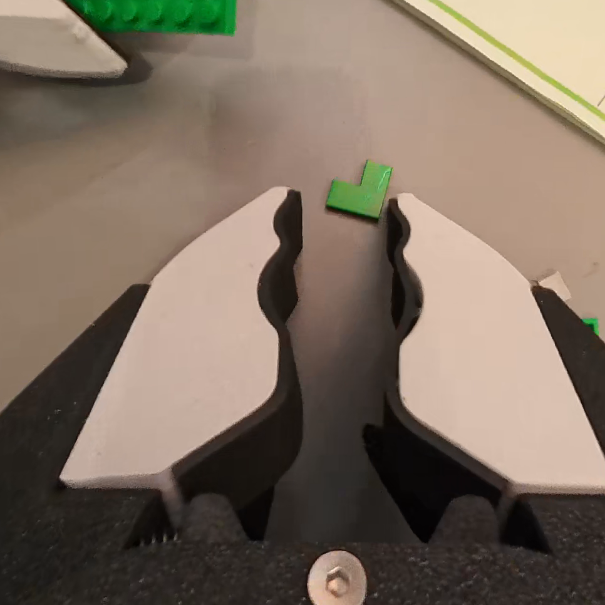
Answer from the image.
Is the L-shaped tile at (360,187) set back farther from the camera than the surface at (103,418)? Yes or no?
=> Yes
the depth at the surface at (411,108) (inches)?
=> 5.7 in
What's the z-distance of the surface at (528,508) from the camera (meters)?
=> 0.062 m
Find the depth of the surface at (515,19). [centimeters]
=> 14.1 cm
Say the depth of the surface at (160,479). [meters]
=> 0.068 m
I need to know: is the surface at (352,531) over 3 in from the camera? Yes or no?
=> Yes
